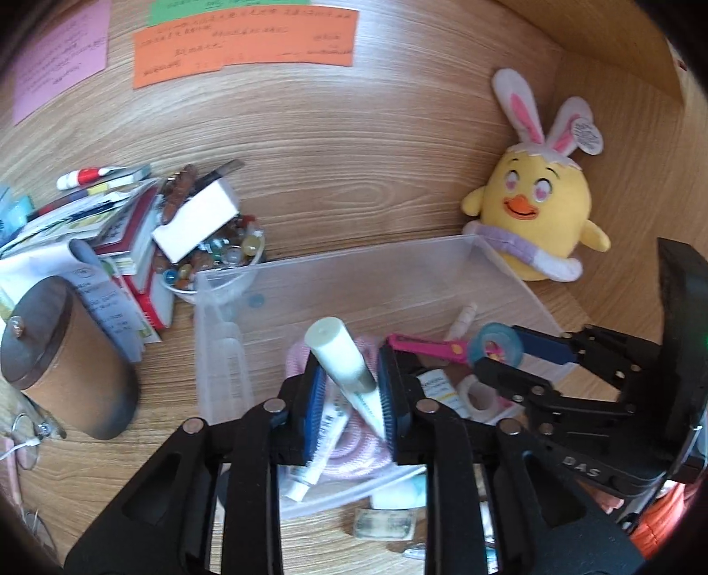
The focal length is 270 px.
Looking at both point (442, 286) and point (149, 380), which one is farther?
point (442, 286)

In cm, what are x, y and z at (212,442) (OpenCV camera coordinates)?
(-4.2, 4.6, 6.3)

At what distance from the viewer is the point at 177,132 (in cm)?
18.3

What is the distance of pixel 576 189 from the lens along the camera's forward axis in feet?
0.724

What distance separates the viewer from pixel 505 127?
0.288 meters

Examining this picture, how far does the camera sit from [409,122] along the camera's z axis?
25.8cm

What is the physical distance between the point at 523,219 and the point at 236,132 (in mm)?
316

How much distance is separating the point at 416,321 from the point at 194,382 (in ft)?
0.697

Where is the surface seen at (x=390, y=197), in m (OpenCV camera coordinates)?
(0.046, -0.111, 0.325)

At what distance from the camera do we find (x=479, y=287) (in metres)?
0.259

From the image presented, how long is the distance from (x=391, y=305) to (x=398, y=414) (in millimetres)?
201

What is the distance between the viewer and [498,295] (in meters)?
0.237

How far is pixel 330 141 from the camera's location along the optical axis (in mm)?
251

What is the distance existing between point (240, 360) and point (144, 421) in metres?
0.107

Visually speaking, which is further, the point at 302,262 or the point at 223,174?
the point at 223,174

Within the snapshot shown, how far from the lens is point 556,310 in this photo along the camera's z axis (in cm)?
29.4

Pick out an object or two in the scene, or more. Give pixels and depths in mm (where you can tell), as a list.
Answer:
- brown lidded canister (65, 354)
- clear plastic bin (442, 254)
- pale green tube (343, 357): 97 mm
- yellow chick plush (536, 217): 250 mm
- blue tape roll (498, 341): 170 mm

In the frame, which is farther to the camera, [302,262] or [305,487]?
[302,262]
